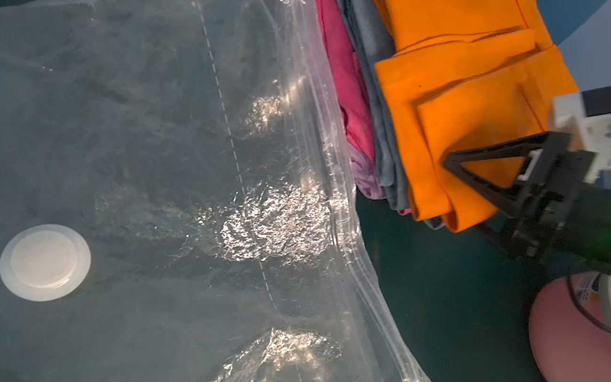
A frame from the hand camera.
(1) Quick check: how far is pixel 404,138 from pixel 189,182? Measure in cm.
Solution: 20.0
(2) Quick check: how far is pixel 15,79 from pixel 423,259? Measure in cm.
Solution: 42.4
(3) Quick check: how far is pixel 0,121 from pixel 310,208? Measure in cm.
Solution: 25.6
(4) i need the depth for pixel 423,259
Measure in cm.
Solution: 38.9
